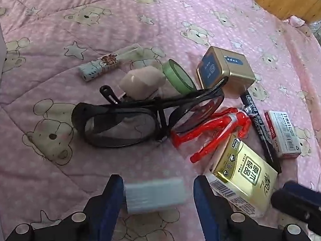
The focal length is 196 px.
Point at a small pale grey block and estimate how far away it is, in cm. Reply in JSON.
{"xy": [155, 195], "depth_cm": 13.8}
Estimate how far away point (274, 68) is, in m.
0.335
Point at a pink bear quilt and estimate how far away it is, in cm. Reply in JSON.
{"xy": [126, 2], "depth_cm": 27.6}
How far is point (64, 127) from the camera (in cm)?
15.9
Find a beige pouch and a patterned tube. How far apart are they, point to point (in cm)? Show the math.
Beige pouch: at (140, 82), depth ≈ 15.9 cm
Patterned tube: at (105, 64), depth ≈ 19.5 cm
Offset in the image plane ≈ 5.0 cm
Depth offset = 19.5 − 15.9 = 3.6 cm
Distance = √(offset in the image plane² + depth offset²) = √(5.0² + 3.6²) = 6.2 cm
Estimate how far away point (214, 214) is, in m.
0.077
